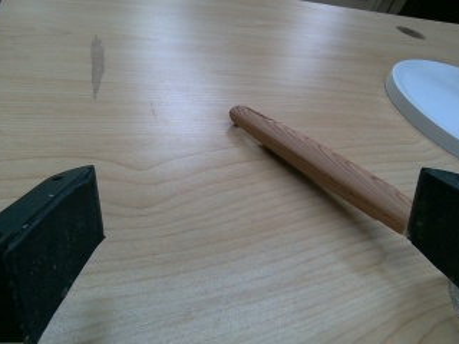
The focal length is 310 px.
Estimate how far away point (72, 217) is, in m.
0.073
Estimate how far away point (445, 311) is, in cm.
13.8
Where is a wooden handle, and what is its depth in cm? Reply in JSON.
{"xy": [320, 165], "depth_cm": 16.5}
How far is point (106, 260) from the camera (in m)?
0.122
